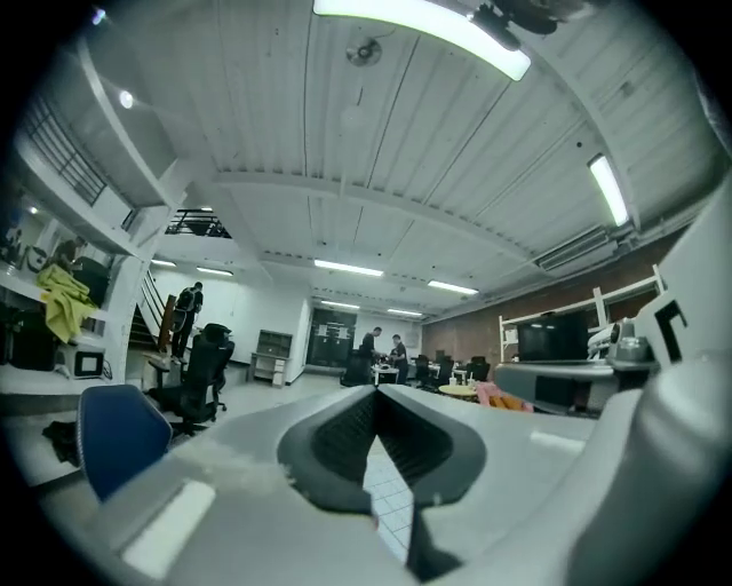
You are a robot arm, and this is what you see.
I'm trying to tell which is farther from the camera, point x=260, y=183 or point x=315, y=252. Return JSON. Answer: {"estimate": "point x=315, y=252"}
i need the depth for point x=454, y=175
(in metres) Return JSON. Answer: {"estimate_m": 1.48}
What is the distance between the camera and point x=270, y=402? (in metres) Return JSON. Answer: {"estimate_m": 2.52}
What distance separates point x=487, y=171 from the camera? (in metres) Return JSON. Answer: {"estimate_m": 1.32}
